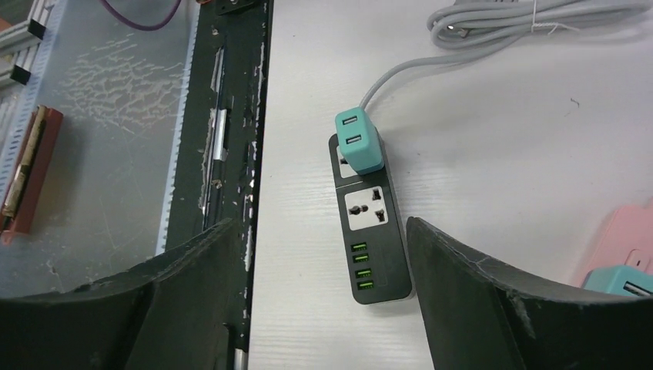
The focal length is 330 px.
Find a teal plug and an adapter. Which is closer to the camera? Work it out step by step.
Teal plug: at (359, 140), depth ≈ 25.7 cm
Adapter: at (370, 220), depth ≈ 28.5 cm
Comparison: 25.7 < 28.5
Answer: teal plug
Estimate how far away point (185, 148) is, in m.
0.425
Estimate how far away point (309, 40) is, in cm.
41.2
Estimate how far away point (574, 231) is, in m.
0.257
